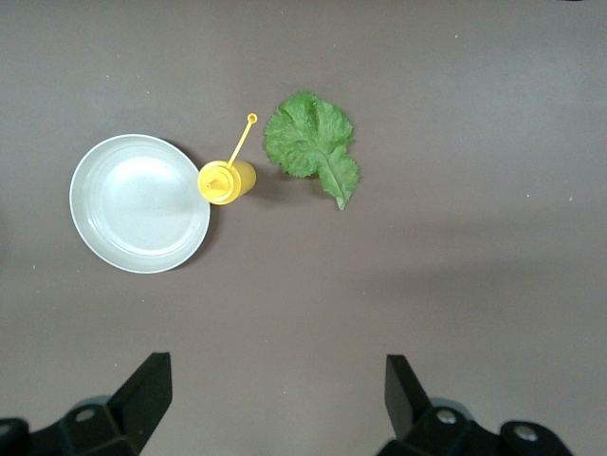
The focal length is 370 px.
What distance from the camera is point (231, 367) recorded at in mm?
594

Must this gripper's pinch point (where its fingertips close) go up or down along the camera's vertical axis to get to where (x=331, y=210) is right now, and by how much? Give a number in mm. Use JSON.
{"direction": "up", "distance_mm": 88}

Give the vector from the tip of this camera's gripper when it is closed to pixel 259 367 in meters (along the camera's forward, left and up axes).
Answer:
(0.430, 0.064, -0.163)

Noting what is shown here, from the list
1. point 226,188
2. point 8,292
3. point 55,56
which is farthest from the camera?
point 8,292

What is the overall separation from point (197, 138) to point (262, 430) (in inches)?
19.15

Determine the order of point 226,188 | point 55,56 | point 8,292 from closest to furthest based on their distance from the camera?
point 226,188 < point 55,56 < point 8,292

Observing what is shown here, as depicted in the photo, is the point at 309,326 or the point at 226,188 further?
the point at 309,326

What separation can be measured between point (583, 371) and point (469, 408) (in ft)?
0.635

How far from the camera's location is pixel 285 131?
20.06 inches

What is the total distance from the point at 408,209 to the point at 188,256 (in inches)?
12.99

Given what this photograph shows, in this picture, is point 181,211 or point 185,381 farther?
point 185,381

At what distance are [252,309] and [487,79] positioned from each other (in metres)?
0.480

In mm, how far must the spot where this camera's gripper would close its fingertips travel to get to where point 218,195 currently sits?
259

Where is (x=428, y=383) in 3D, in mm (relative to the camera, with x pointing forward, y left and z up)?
(599, -201, -252)

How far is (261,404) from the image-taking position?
607 millimetres

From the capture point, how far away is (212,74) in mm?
508

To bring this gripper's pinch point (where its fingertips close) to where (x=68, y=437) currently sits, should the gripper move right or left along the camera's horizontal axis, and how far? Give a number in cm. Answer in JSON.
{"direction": "left", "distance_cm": 5.2}

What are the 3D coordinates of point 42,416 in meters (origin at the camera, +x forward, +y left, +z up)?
(0.611, 0.443, -0.314)

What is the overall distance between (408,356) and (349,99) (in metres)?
0.408

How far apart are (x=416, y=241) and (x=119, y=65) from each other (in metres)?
0.494

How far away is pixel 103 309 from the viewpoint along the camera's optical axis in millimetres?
574

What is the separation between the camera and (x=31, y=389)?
601 millimetres

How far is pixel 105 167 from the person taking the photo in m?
0.520

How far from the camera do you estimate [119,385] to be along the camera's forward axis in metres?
0.600

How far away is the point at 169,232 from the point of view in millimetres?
542

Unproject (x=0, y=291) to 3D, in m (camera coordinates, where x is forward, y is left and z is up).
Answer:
(0.569, 0.477, -0.096)

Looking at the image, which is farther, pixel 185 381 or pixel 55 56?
pixel 185 381
